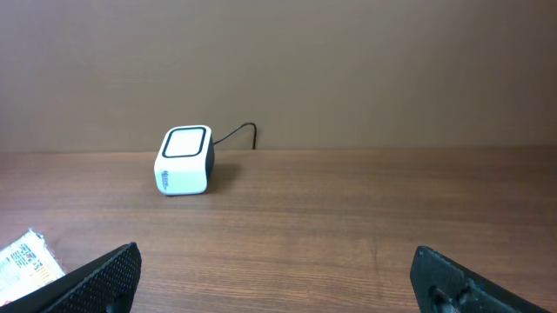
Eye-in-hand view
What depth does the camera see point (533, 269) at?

30.3 cm

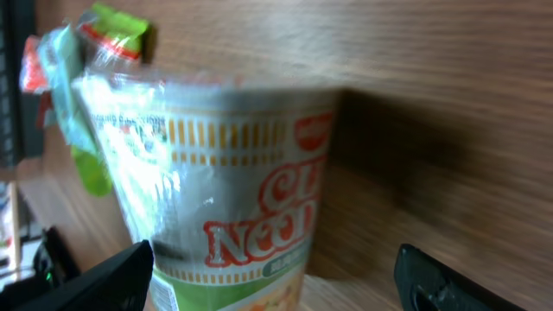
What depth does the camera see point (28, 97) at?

50.5 cm

